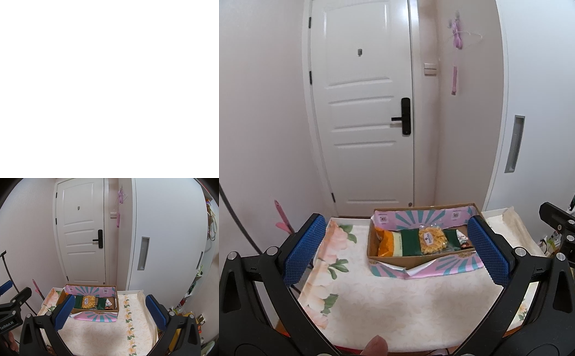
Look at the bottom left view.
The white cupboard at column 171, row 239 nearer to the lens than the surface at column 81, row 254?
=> Yes
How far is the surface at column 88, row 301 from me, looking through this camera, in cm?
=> 41.1cm
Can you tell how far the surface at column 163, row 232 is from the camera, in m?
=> 0.352m
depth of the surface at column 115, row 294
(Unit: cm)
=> 46.3cm
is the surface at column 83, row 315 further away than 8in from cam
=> Yes
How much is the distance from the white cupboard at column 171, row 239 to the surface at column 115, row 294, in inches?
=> 18.5in
